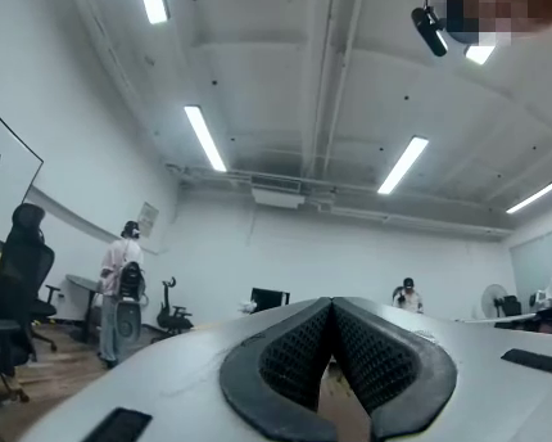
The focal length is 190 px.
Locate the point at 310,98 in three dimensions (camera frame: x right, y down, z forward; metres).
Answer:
(0.371, -1.569, 2.183)

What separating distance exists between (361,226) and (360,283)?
1186 mm

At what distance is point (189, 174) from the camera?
3.81 meters

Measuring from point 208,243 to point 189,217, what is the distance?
31.08 inches

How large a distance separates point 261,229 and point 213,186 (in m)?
1.59

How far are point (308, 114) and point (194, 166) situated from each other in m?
2.33

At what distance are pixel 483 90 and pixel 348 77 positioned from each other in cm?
195.8

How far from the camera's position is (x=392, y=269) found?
3411mm

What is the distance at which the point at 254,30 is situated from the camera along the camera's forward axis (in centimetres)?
162.5

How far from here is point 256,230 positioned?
161.42 inches

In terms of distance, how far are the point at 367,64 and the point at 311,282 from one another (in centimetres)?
358.7

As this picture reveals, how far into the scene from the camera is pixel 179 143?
11.489ft

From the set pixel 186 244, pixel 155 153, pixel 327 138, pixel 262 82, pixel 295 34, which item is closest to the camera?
pixel 295 34

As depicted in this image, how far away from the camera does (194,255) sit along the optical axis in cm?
403.4

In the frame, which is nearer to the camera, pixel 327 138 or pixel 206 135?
pixel 206 135

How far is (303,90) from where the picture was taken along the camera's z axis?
2.14 m

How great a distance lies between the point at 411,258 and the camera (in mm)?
3411

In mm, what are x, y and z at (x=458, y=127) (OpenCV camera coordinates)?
(2809, -1467, 1973)

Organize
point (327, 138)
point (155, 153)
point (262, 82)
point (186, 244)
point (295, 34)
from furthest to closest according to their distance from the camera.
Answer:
point (186, 244) → point (155, 153) → point (327, 138) → point (262, 82) → point (295, 34)

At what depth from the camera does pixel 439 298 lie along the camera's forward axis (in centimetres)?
299.3

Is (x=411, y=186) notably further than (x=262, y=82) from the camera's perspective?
Yes

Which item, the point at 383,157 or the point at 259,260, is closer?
the point at 383,157

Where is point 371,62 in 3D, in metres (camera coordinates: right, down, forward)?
(1.031, -1.894, 1.670)
